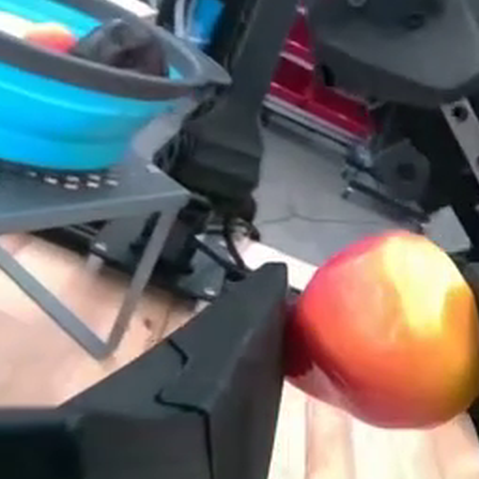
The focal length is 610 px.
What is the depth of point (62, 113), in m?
0.304
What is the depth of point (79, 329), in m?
0.472
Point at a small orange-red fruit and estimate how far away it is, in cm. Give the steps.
Location: (387, 329)
Edges: (385, 233), (385, 427)
Span in pixels = 427 − 233 = 194 px
Actual span ≈ 2.7 cm
Depth = focal length × actual span / span in pixels = 610 × 2.7 / 194 = 8.5 cm
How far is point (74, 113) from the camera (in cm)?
30.7
